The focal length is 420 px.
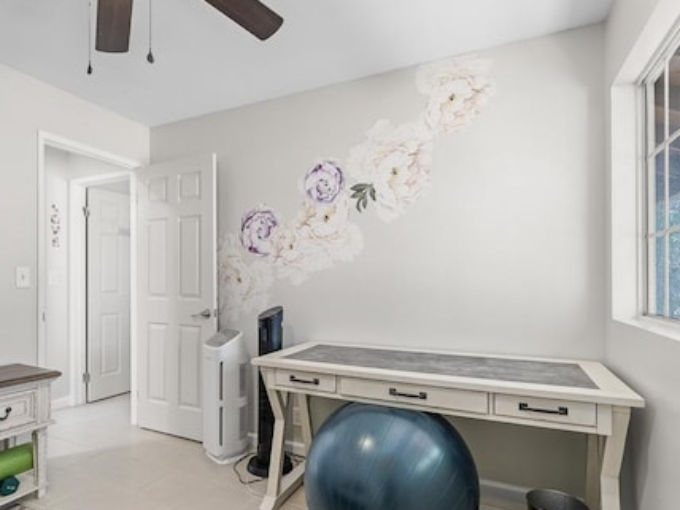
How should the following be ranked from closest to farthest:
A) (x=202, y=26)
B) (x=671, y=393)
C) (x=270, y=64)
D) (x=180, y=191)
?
(x=671, y=393), (x=202, y=26), (x=270, y=64), (x=180, y=191)

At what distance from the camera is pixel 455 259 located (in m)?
2.36

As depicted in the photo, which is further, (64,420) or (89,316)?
(89,316)

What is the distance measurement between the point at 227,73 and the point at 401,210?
1312 millimetres

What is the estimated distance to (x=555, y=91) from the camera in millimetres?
2251

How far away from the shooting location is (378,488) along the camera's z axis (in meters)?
1.41

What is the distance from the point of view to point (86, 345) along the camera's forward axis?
361 centimetres

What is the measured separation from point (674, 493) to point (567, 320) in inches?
36.7

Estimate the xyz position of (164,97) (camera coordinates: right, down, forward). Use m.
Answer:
(-1.19, -1.05, 2.78)

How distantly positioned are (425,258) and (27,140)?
2438 mm

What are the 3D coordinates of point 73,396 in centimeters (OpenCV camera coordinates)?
(-246, 131, 351)

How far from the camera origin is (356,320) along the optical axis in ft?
8.40

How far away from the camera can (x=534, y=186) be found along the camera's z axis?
7.38ft

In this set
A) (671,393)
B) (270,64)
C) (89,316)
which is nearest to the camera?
(671,393)

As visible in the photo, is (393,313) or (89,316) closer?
(393,313)

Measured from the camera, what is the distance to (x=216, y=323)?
2.77 m

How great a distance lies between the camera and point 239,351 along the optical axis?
2.69 meters

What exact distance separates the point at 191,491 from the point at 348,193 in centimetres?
195

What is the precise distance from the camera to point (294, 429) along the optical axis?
8.75 ft

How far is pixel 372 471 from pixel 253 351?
1.58 meters

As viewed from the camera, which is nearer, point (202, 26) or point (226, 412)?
point (202, 26)

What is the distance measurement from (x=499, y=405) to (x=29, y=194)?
273cm

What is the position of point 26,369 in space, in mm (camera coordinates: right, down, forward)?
(-1729, 630, 2072)
